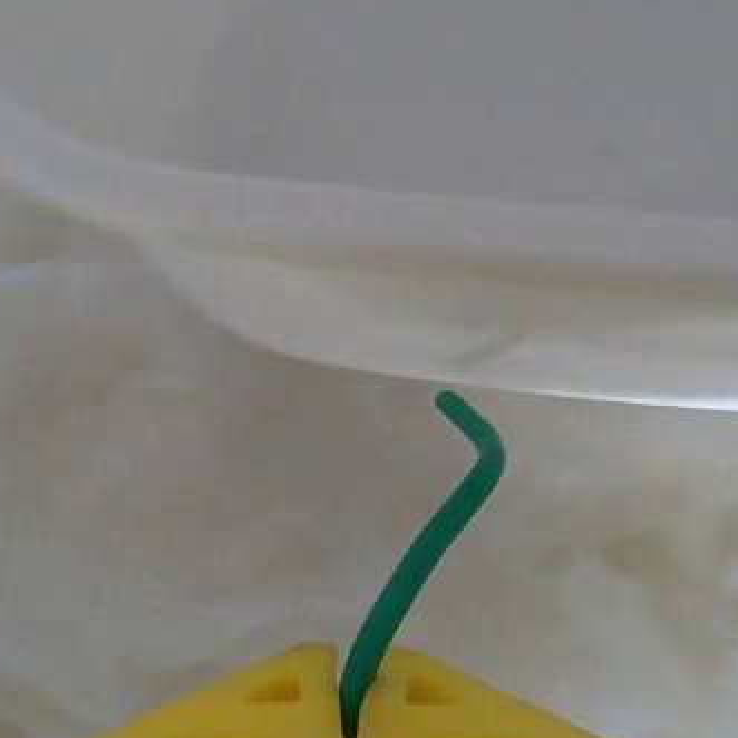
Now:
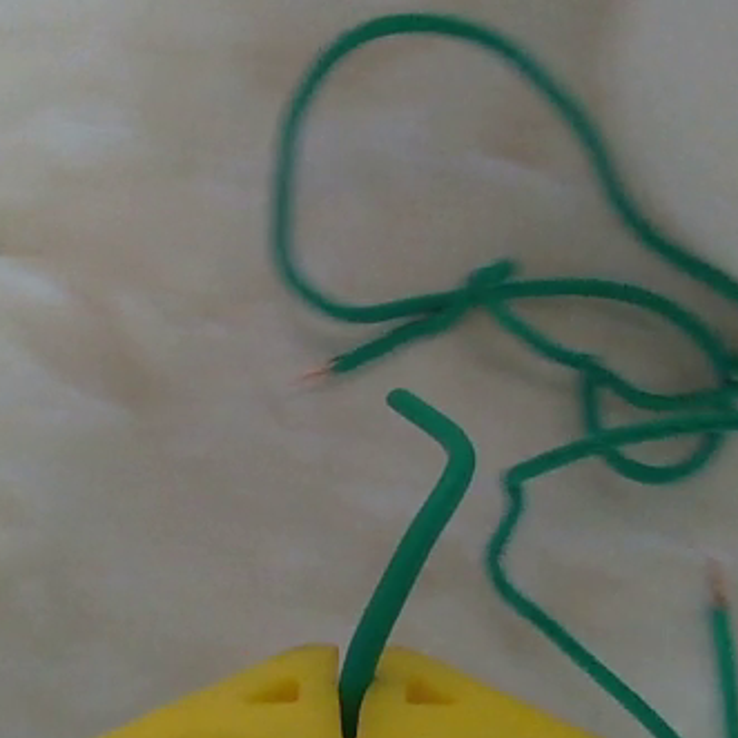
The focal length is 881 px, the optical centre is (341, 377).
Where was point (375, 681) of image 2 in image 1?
on the gripper
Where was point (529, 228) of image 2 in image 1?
[63, 320]
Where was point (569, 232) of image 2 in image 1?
[105, 309]
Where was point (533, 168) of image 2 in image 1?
[59, 259]
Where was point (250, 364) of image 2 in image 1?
out of view
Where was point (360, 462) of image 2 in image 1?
out of view
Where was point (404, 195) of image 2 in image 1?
out of view
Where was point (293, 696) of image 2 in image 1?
on the gripper
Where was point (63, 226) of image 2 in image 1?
out of view
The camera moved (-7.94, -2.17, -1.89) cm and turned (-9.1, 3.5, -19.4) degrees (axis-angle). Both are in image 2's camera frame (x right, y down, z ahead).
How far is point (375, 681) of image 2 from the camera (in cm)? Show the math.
In image 1: it moves with the camera, so can't triangulate
Depth ≈ 8.2 cm
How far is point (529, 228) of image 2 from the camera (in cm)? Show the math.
In image 1: (63, 320)
Lens distortion: small
Without the rotation = (63, 320) rotated by (9.1, -3.5, 19.4) degrees = (55, 72)
Parallax in x = 55 − 529 = -474 px
Pixels from centre = 55 − 341 = -286 px
Depth = (focal length × move right − pixels from centre × move ahead) / parallax = (881 × (-7.94) − (-286) × (-1.89)) / (-474) = (-6995.14 − 540.54) / (-474) = -7535.68 / (-474) = 15.9 cm
